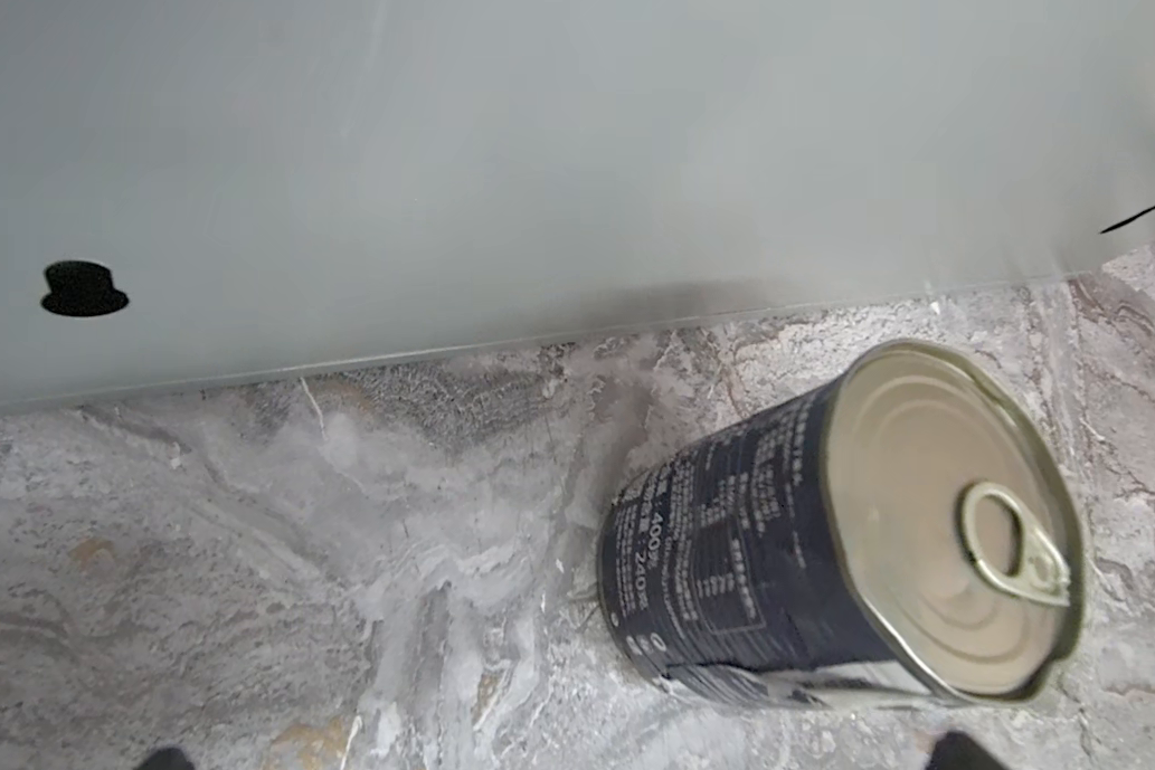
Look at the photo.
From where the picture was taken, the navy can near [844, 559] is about 15.0 cm away.
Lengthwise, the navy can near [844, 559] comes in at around 12.4 cm.
